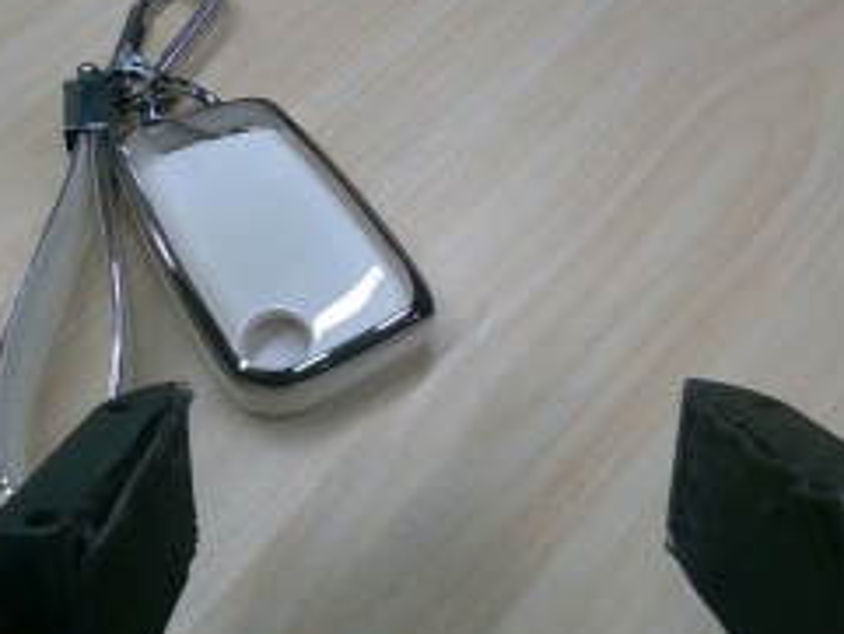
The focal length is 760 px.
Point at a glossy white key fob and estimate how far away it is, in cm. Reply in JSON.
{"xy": [295, 278], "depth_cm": 14.0}
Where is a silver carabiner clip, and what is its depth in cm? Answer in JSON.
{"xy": [134, 85], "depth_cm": 16.4}
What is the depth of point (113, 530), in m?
0.071
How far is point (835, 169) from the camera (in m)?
0.169
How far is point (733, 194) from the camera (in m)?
0.166
